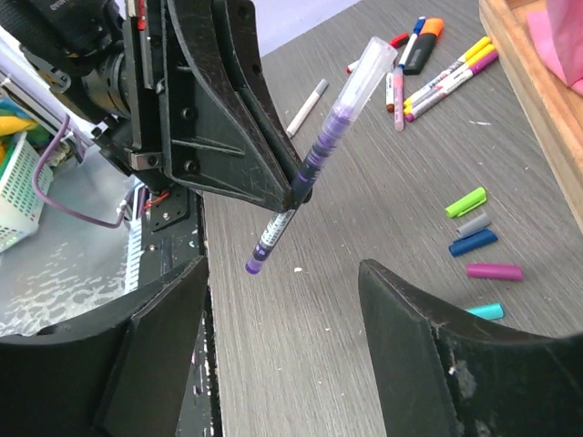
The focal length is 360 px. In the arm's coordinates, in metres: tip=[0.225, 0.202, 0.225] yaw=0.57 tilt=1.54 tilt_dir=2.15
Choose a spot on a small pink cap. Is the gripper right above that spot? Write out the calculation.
Small pink cap: at (505, 272)
Spot straight below the gripper: (377, 386)
Error right in the picture ≈ 0.125 m
Error up in the picture ≈ 0.076 m
Picture right, in the arm's axes = (cos(yaw), sin(yaw)) = (cos(0.57), sin(0.57)) = (0.842, 0.540)
Picture up, in the arm's axes = (-sin(yaw), cos(yaw)) = (-0.540, 0.842)
Move = error right × picture right + error up × picture up = 0.125 × (0.842, 0.540) + 0.076 × (-0.540, 0.842) = (0.064, 0.131) m
Goal = tip + move = (0.225, 0.202) + (0.064, 0.131) = (0.289, 0.333) m
Length of the move = √(0.064² + 0.131²) = 0.146 m
Lined up (within 0.02 m)? 0.146 ≥ 0.02, so no
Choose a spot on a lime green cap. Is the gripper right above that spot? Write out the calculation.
Lime green cap: at (475, 199)
Spot straight below the gripper: (377, 386)
Error right in the picture ≈ 0.126 m
Error up in the picture ≈ 0.157 m
Picture right, in the arm's axes = (cos(yaw), sin(yaw)) = (cos(0.57), sin(0.57)) = (0.842, 0.540)
Picture up, in the arm's axes = (-sin(yaw), cos(yaw)) = (-0.540, 0.842)
Move = error right × picture right + error up × picture up = 0.126 × (0.842, 0.540) + 0.157 × (-0.540, 0.842) = (0.021, 0.200) m
Goal = tip + move = (0.225, 0.202) + (0.021, 0.200) = (0.246, 0.402) m
Length of the move = √(0.021² + 0.200²) = 0.201 m
Lined up (within 0.02 m)? 0.201 ≥ 0.02, so no
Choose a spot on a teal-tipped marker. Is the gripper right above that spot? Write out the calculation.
Teal-tipped marker: at (493, 311)
Spot straight below the gripper: (377, 386)
Error right in the picture ≈ 0.105 m
Error up in the picture ≈ 0.044 m
Picture right, in the arm's axes = (cos(yaw), sin(yaw)) = (cos(0.57), sin(0.57)) = (0.842, 0.540)
Picture up, in the arm's axes = (-sin(yaw), cos(yaw)) = (-0.540, 0.842)
Move = error right × picture right + error up × picture up = 0.105 × (0.842, 0.540) + 0.044 × (-0.540, 0.842) = (0.065, 0.094) m
Goal = tip + move = (0.225, 0.202) + (0.065, 0.094) = (0.290, 0.296) m
Length of the move = √(0.065² + 0.094²) = 0.114 m
Lined up (within 0.02 m)? 0.114 ≥ 0.02, so no
